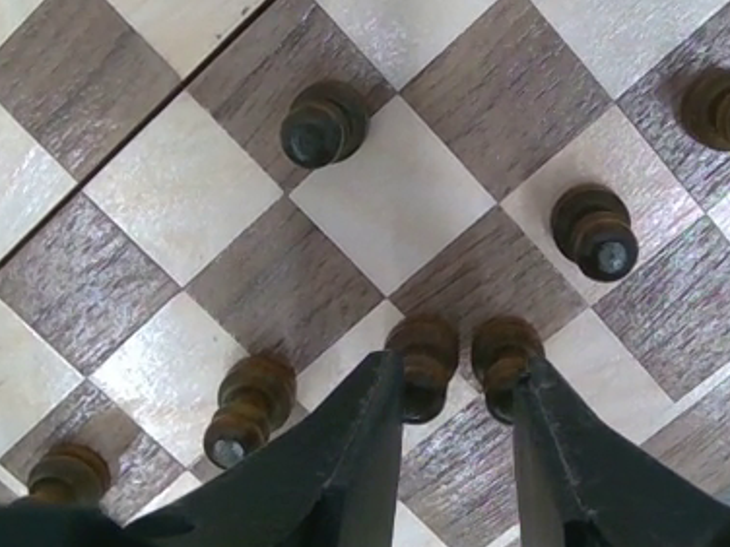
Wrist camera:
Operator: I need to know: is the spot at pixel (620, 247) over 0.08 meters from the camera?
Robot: Yes
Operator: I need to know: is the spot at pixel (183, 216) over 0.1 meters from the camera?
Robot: Yes
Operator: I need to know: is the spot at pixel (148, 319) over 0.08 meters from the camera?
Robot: Yes
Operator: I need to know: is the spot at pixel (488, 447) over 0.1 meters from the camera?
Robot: Yes
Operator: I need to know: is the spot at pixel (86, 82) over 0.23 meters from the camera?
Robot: No
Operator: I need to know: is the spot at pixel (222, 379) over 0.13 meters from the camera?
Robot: Yes
